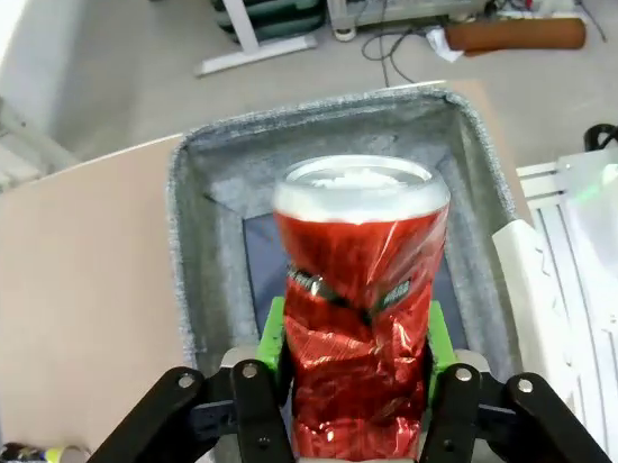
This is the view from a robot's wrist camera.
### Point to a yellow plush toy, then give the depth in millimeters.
I can't see the yellow plush toy here.

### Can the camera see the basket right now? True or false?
true

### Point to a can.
[362, 284]

